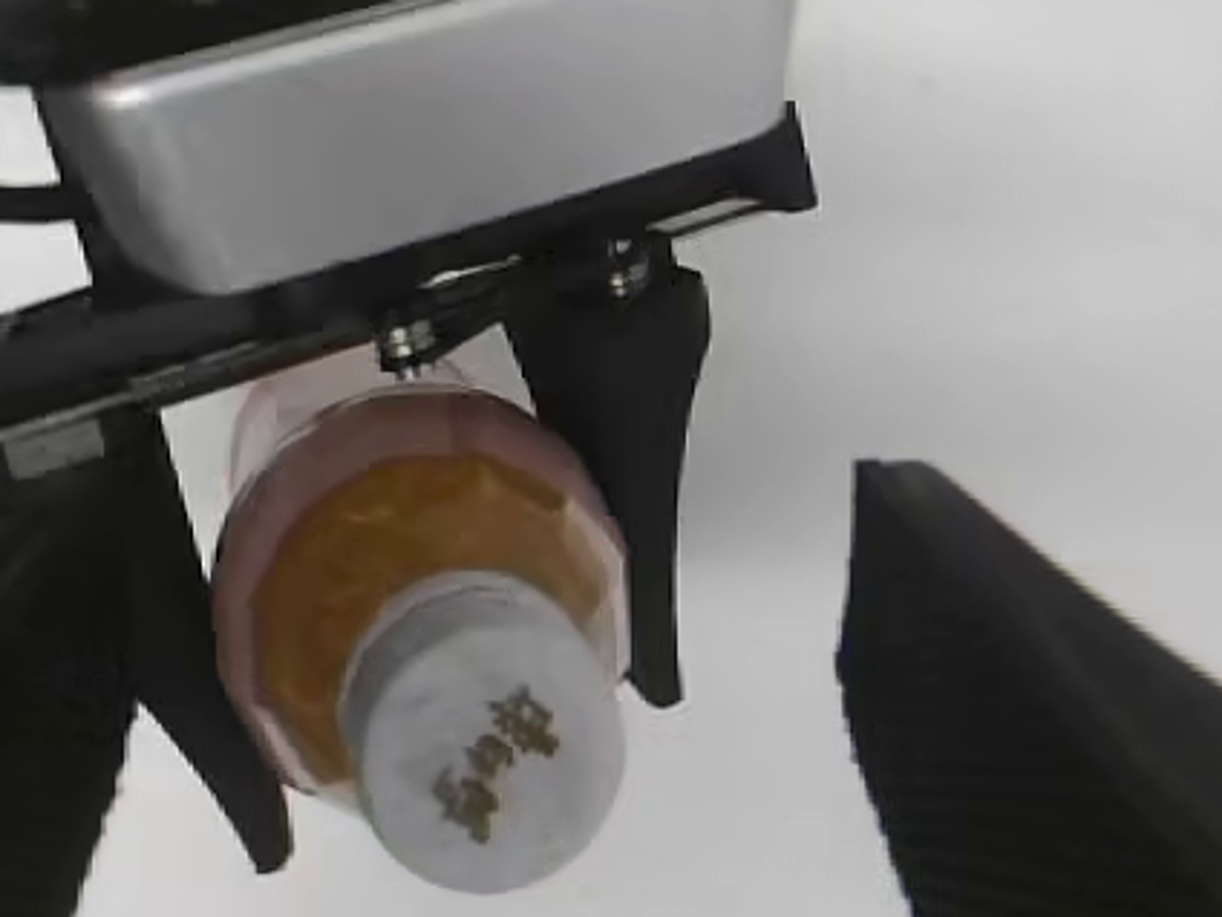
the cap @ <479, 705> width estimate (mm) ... 29
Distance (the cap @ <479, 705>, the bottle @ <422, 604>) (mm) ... 17
